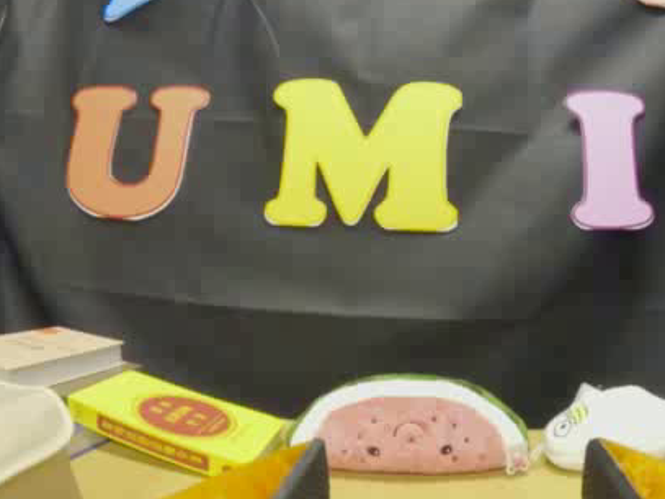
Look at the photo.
Taking point (425,455) as the reference, how far behind it is point (339,146) in depth?
36.8 cm
Guess how far point (312,38) is from the lens.
98.2 cm
How far does point (35,177) sit from point (339,146)?
70.9 cm
What's the distance to point (412,496) from the camera position?
55.1 cm
how far away is point (654,303) from the camera in this shot
86.7 cm
How far from the camera would you say point (319,51) is?
97.9 cm
